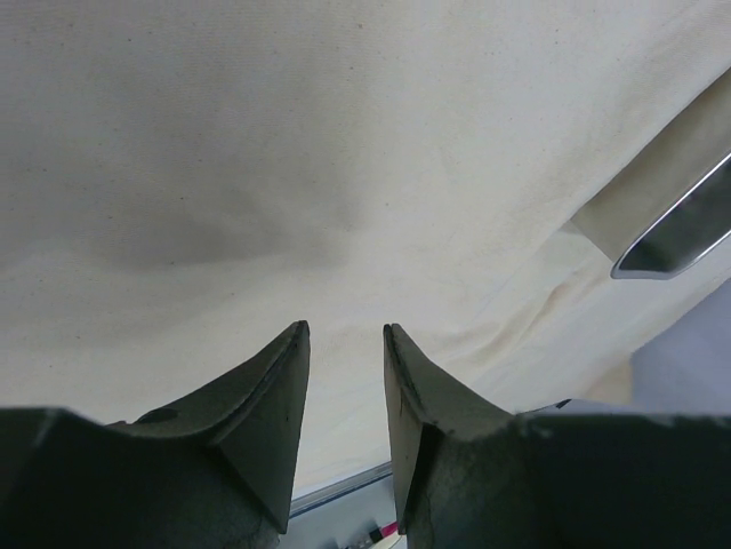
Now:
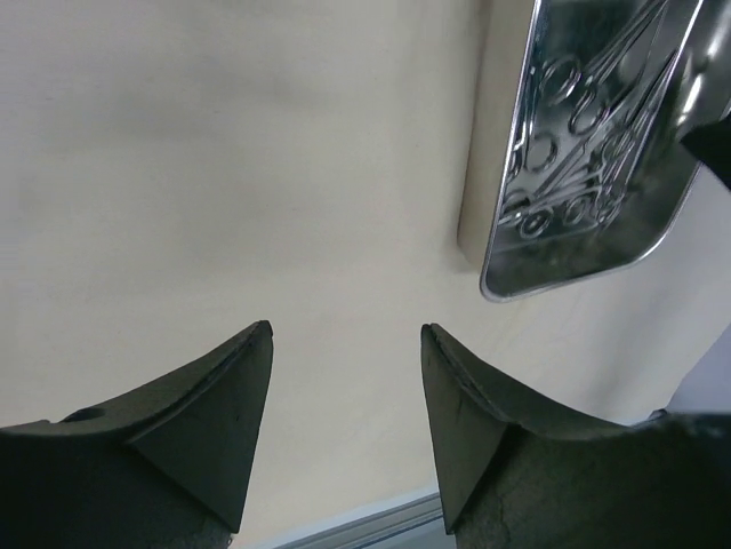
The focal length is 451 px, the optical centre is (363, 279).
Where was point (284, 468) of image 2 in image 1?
hidden
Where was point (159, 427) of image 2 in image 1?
on the gripper
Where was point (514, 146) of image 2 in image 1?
moved
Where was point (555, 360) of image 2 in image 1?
[534, 355]
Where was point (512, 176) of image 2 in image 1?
moved
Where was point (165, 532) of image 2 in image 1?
on the gripper
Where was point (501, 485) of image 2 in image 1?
on the gripper
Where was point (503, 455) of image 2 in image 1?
on the gripper
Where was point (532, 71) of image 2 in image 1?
moved
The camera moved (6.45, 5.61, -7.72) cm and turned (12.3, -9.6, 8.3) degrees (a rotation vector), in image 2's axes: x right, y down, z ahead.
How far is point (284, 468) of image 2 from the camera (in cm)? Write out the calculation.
In image 1: hidden, so can't triangulate
Depth ≈ 37.0 cm
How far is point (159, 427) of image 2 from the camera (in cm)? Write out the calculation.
In image 1: it moves with the camera, so can't triangulate
Depth ≈ 6.9 cm
